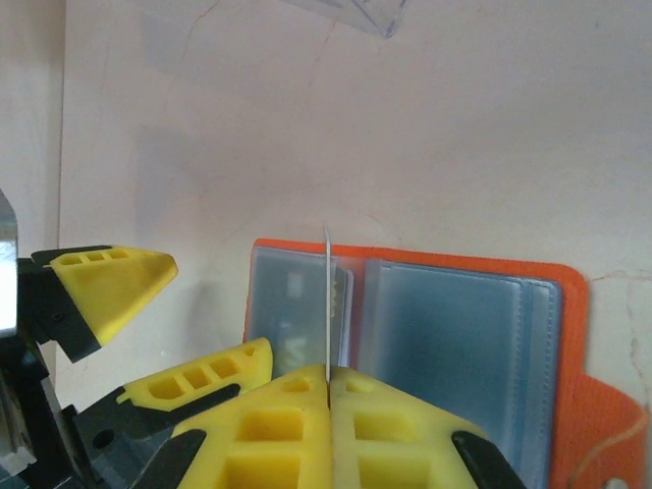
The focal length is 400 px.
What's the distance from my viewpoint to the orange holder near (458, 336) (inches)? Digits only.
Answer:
5.3
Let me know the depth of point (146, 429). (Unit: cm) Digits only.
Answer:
12.1
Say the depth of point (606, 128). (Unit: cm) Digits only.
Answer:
11.0
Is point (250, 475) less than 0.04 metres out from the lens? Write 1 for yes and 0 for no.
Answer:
0
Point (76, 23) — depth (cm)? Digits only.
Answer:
55.4
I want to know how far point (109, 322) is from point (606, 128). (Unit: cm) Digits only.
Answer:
24.4
